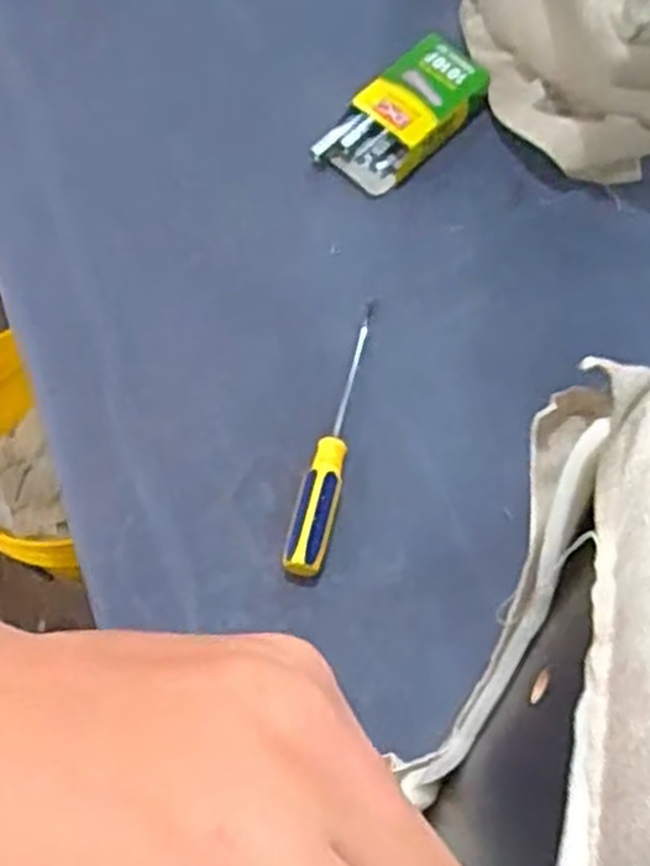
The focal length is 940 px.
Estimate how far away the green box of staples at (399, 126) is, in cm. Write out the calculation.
Edges: (341, 175), (468, 56)
True size across the line of sight ≈ 15.4 cm
Apparent size = sqrt((468 - 341)^2 + (175 - 56)^2) = 174 px
Depth = focal length * true size / apparent size = 940 * 15.4 / 174 = 83.2 cm
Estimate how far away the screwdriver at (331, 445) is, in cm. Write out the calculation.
Edges: (370, 306), (298, 581)
True size across the line of sight ≈ 21.9 cm
Apparent size = sqrt((370 - 298)^2 + (581 - 306)^2) = 284 px
Depth = focal length * true size / apparent size = 940 * 21.9 / 284 = 72.5 cm
